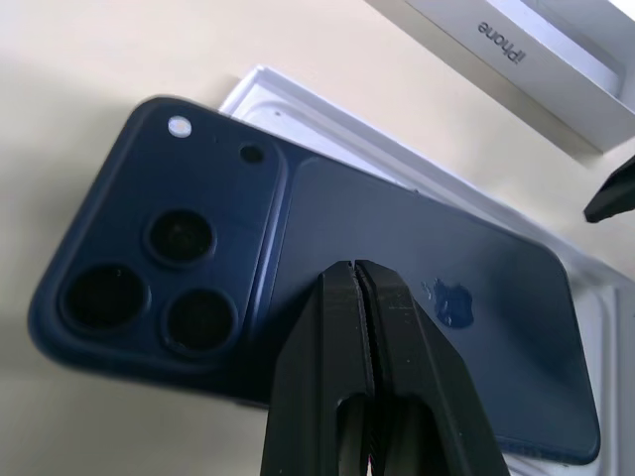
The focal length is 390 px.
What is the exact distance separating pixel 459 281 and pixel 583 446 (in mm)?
56

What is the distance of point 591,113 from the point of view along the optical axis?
0.217 metres

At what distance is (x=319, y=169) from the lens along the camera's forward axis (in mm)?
113

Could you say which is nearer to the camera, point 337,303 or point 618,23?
point 337,303

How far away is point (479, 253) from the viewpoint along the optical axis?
12.6 cm

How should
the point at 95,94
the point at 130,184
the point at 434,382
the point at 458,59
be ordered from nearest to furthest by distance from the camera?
1. the point at 434,382
2. the point at 130,184
3. the point at 95,94
4. the point at 458,59

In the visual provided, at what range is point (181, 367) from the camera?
77mm

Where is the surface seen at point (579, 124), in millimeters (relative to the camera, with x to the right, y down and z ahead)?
(150, -66, 221)

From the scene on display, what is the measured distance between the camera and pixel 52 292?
2.93 inches

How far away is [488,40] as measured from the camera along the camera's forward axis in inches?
8.32

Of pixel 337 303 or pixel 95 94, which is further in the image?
pixel 95 94

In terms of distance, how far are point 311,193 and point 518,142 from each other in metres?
0.145

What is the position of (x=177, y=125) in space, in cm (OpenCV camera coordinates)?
(-3.5, -2.8, 9.7)

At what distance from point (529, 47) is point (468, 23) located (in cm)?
3.5

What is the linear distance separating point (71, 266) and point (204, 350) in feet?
0.103

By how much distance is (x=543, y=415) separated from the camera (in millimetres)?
109

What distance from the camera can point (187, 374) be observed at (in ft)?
0.252

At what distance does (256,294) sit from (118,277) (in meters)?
0.029

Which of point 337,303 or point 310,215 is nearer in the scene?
point 337,303

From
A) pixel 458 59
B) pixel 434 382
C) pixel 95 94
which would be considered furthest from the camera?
pixel 458 59

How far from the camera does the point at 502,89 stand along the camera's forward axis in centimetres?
21.4

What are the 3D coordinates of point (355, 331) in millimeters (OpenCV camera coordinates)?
(6, 15, 65)

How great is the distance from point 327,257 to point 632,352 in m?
0.146
